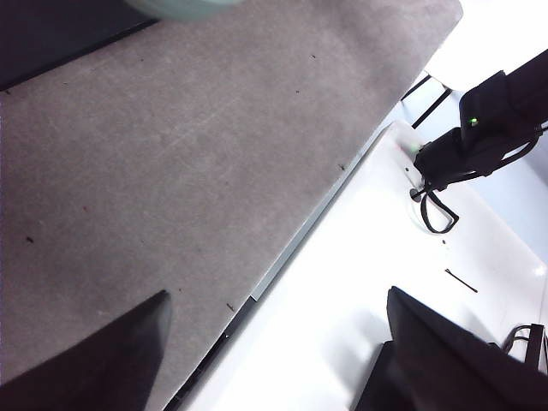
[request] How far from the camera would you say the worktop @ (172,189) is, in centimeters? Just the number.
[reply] 34.2
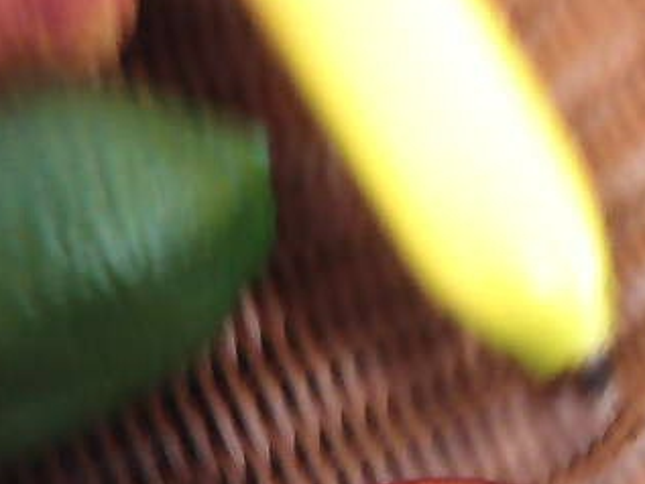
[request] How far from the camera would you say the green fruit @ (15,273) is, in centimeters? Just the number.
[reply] 15.3
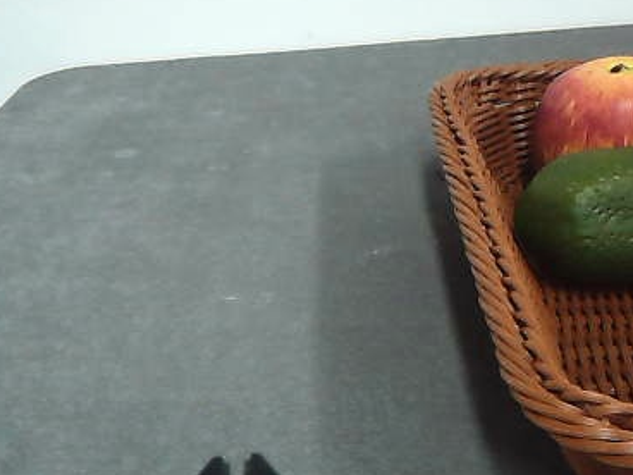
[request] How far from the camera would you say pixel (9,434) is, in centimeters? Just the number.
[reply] 32.3
